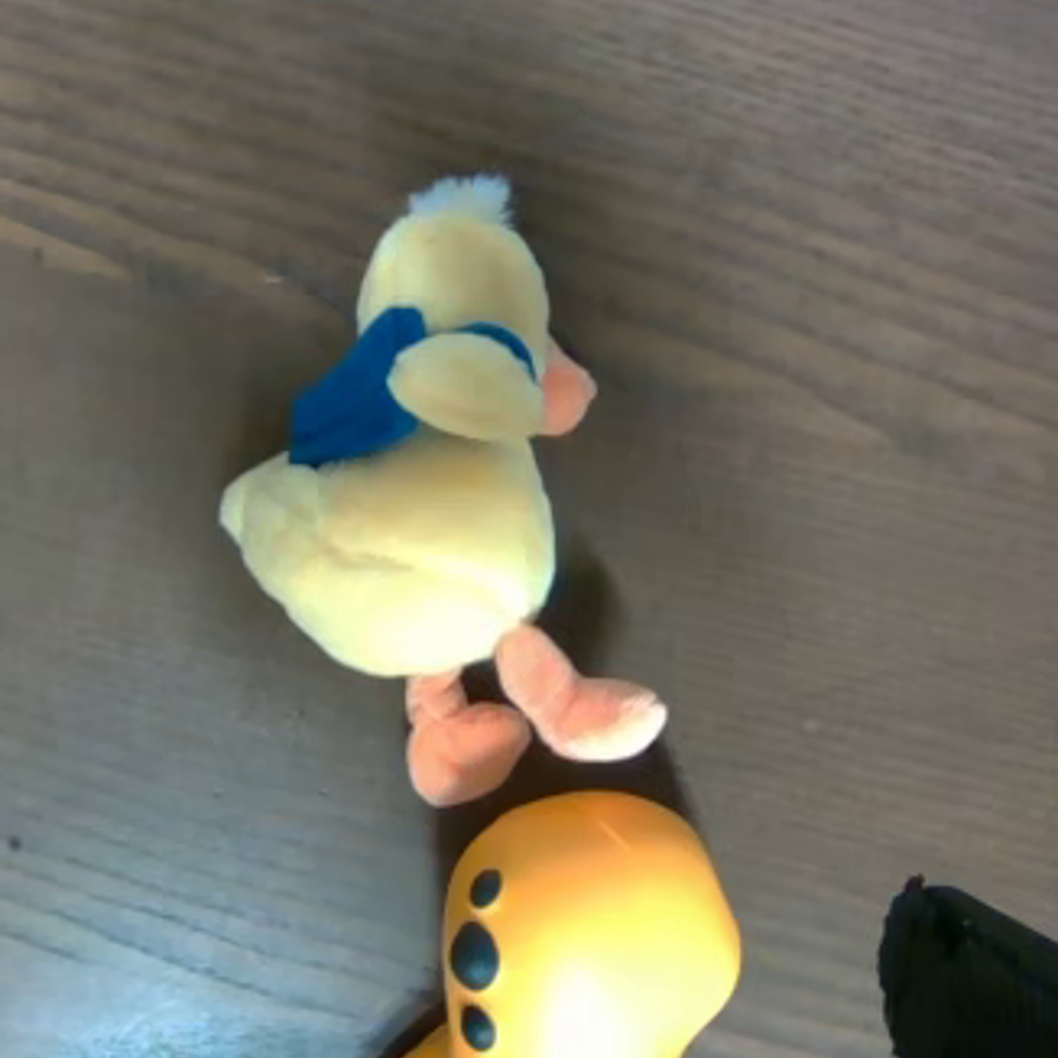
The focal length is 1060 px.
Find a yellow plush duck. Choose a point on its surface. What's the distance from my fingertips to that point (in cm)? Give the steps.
Where the fingertips would meet: pixel (367, 943), depth ≈ 9.5 cm
Yellow plush duck: pixel (387, 524), depth ≈ 22.5 cm
Forward = object depth - fingertip depth = 22.5 - 9.5 = 13.0 cm
Right of the fingertips ≈ 0.3 cm
Down from the fingertips ≈ -4.4 cm
Straight-line distance = sqrt(forward^2 + right^2 + down^2) = sqrt(13.0^2 + 0.3^2 + (-4.4)^2) = 13.7 cm
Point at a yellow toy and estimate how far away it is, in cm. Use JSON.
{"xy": [589, 926], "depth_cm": 21.8}
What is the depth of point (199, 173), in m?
0.301
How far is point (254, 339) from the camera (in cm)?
29.5
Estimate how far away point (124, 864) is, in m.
0.273
